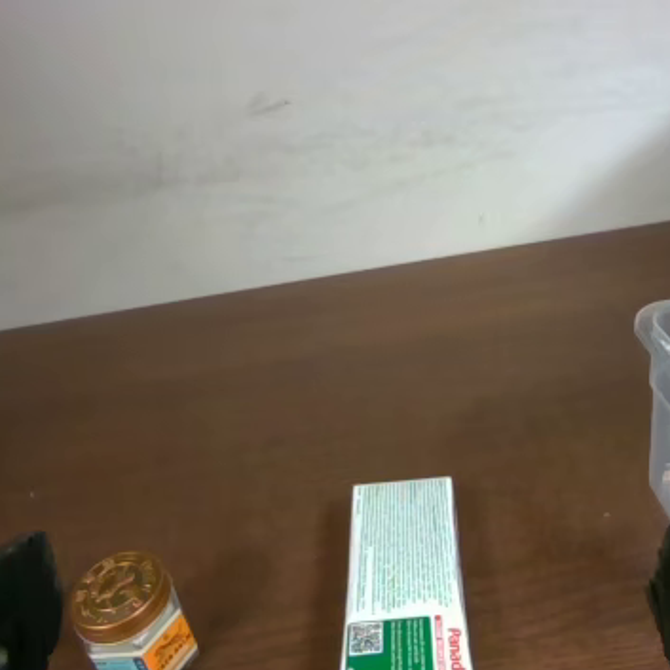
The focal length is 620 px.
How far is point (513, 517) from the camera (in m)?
0.322
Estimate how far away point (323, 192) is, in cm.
59.3
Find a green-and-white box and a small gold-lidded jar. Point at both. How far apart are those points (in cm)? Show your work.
Green-and-white box: pixel (405, 625), depth: about 24.3 cm
Small gold-lidded jar: pixel (130, 623), depth: about 23.8 cm
Difference in the image plane: about 10.7 cm
Depth difference = 24.3 - 23.8 = 0.5 cm
Total distance = sqrt(difference in the image plane^2 + depth difference^2) = sqrt(10.7^2 + 0.5^2) = 10.7 cm
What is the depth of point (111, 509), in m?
0.371
